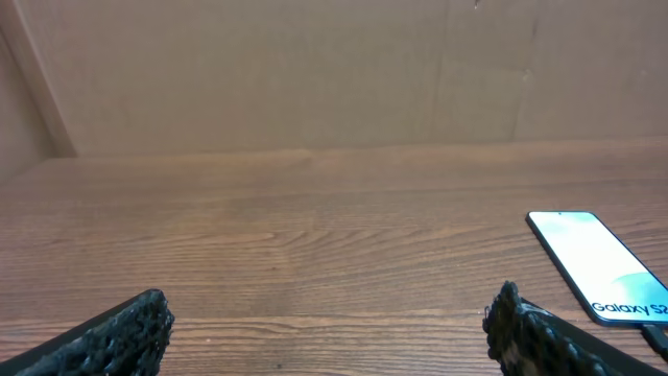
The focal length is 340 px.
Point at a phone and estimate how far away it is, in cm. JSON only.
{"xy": [620, 292], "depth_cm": 29.5}
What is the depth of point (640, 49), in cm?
54.4
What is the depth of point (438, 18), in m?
0.525
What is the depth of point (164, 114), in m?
0.602
